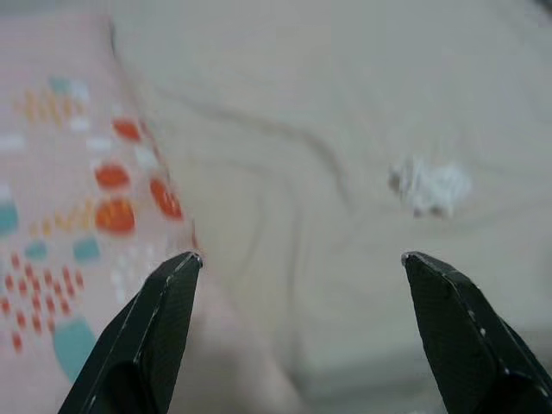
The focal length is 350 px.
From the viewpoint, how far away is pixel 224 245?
0.37m

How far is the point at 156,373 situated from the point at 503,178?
1.356ft

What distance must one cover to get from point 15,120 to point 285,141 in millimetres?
271

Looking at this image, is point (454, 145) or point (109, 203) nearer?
point (109, 203)

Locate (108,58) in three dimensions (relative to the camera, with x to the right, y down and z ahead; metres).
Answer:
(-0.211, -0.185, 0.437)

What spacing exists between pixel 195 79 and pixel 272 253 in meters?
0.30

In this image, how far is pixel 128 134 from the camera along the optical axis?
33.7 cm

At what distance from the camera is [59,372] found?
0.20 m

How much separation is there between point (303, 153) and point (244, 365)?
0.26m

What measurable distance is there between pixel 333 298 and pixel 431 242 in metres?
0.12

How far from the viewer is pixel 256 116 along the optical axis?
0.46 meters

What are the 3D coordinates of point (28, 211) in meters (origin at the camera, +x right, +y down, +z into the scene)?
(-0.175, 0.004, 0.248)

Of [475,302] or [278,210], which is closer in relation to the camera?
[475,302]

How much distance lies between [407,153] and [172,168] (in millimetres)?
278

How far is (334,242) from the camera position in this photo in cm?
36.4

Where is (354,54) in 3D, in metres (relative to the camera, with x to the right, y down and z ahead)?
(0.111, -0.221, 0.512)

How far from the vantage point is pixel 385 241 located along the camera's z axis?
35.9cm

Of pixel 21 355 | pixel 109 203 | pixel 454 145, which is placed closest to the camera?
pixel 21 355

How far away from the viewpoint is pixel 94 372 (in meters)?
0.07

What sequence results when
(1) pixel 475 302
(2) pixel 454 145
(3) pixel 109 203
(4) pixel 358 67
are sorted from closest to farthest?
1. (1) pixel 475 302
2. (3) pixel 109 203
3. (2) pixel 454 145
4. (4) pixel 358 67

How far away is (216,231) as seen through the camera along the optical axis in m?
0.38

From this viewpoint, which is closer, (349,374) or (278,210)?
(349,374)

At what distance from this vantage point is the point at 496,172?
38.5 centimetres
